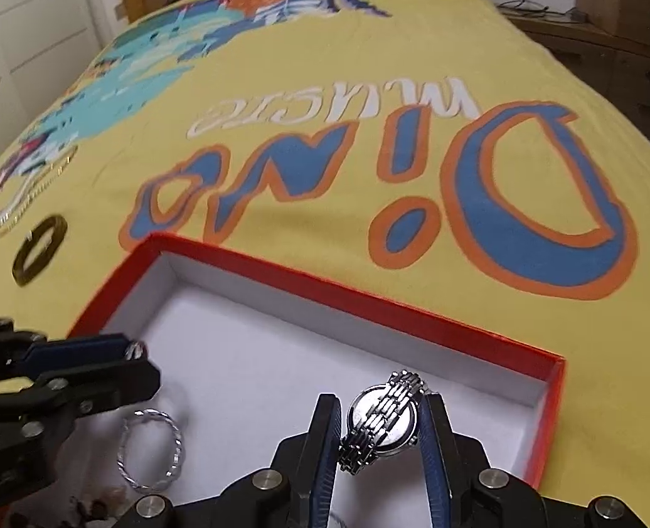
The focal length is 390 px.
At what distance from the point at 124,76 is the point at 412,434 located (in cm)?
98.2

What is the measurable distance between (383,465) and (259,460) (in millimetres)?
50

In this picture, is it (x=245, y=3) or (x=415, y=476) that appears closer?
(x=415, y=476)

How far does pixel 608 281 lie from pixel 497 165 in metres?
0.110

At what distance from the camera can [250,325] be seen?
186 mm

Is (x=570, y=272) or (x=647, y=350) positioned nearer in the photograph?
(x=647, y=350)

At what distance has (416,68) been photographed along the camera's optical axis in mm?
402

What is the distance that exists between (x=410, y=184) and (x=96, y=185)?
307mm

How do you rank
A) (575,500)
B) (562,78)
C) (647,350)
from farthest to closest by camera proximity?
(562,78), (647,350), (575,500)

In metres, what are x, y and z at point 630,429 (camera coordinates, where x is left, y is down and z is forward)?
(-0.121, 0.064, 0.108)

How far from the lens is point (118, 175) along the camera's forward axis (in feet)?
1.105

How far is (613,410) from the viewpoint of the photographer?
0.116 meters

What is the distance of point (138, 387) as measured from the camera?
140mm

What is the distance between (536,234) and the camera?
0.186 metres

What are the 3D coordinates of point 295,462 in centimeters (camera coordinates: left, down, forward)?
(0.8, 4.5, 8.0)

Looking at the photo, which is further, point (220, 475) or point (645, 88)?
point (645, 88)

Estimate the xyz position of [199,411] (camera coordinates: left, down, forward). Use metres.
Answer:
(0.059, 0.065, 0.161)

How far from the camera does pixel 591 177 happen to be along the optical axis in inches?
8.59

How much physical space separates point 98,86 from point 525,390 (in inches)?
41.90

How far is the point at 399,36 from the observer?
541 mm

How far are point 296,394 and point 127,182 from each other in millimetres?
270

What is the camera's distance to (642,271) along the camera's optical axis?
0.159 meters

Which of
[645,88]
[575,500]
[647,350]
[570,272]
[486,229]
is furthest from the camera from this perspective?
[645,88]
